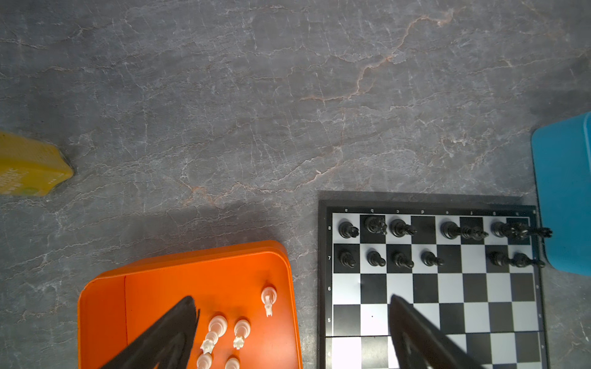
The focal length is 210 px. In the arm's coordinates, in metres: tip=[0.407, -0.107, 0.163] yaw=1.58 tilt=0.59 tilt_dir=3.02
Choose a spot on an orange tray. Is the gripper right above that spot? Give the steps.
Orange tray: pixel (224, 275)
Going straight down, the gripper lands at: (282, 259)
Offset right in the image ≈ -0.064 m
Offset up in the image ≈ -0.026 m
Image right, in the arm's axes = (cos(yaw), sin(yaw)) = (cos(1.58), sin(1.58)) = (-0.009, 1.000)
Image up, in the arm's axes = (-sin(yaw), cos(yaw)) = (-1.000, -0.009)
Move = offset right · image right + offset up · image up = -0.064 · (-0.009, 1.000) + (-0.026) · (-1.000, -0.009) = (0.027, -0.064) m
Target = tip + move = (0.407, -0.107) + (0.027, -0.064) = (0.434, -0.171) m
Length of the move = √(0.027² + (-0.064)²) = 0.069 m
Lined up (within 0.02 m)? 0.069 ≥ 0.02, so no
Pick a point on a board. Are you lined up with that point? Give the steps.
Board: pixel (479, 299)
Going straight down, the gripper lands at: (282, 259)
Offset right in the image ≈ 0.236 m
Offset up in the image ≈ -0.056 m
Image right, in the arm's axes = (cos(yaw), sin(yaw)) = (cos(1.58), sin(1.58)) = (-0.009, 1.000)
Image up, in the arm's axes = (-sin(yaw), cos(yaw)) = (-1.000, -0.009)
Move = offset right · image right + offset up · image up = 0.236 · (-0.009, 1.000) + (-0.056) · (-1.000, -0.009) = (0.054, 0.237) m
Target = tip + move = (0.407, -0.107) + (0.054, 0.237) = (0.461, 0.130) m
Length of the move = √(0.054² + 0.237²) = 0.243 m
Lined up (within 0.02 m)? 0.243 ≥ 0.02, so no
